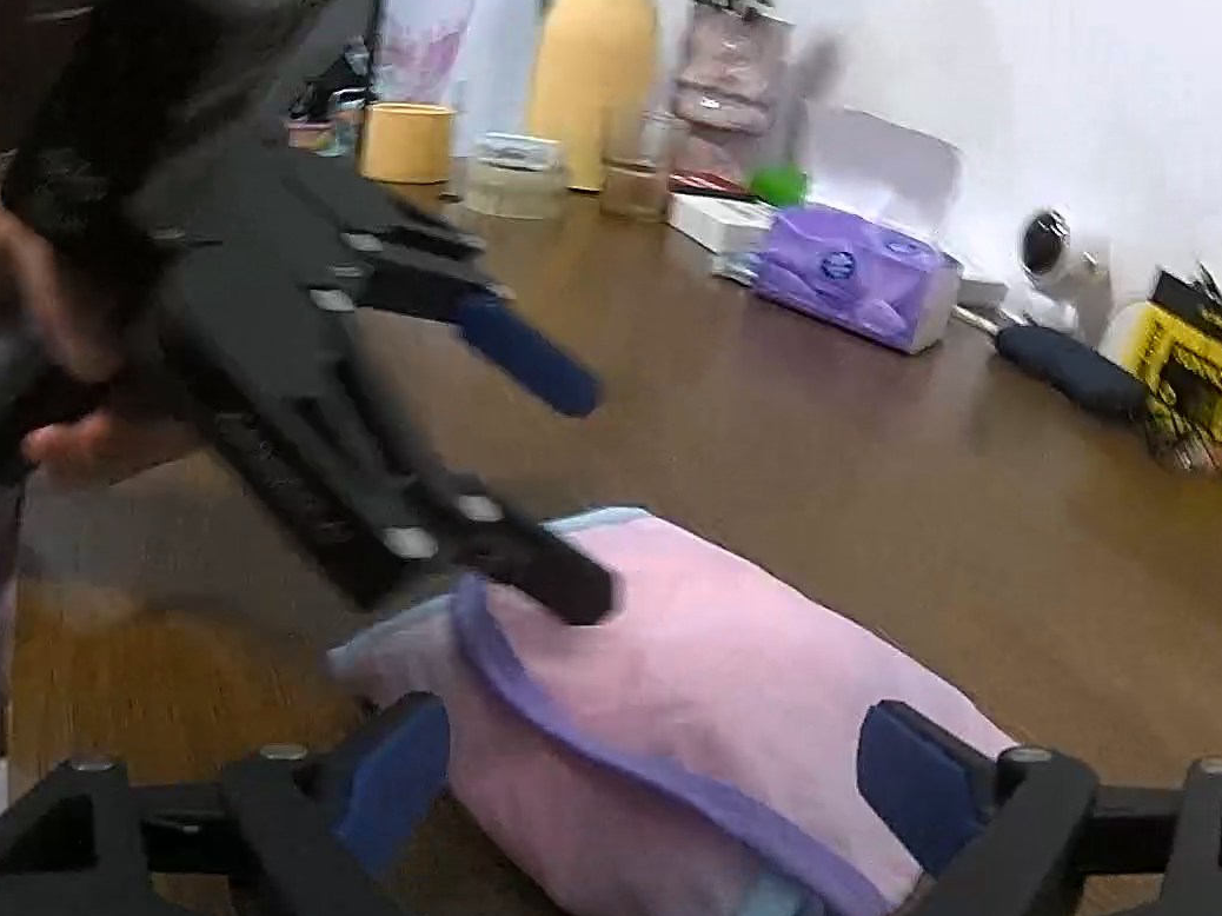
1. After a horizontal flip of this frame, like a selfie preview, where would the purple tissue box @ 829,264 appear: right or left?
left
2. Suppose a robot must pull the purple tissue box @ 829,264, not push it, so it ends up further off-centre in the image. Which side of the purple tissue box @ 829,264 should the gripper hold, left or right?
right
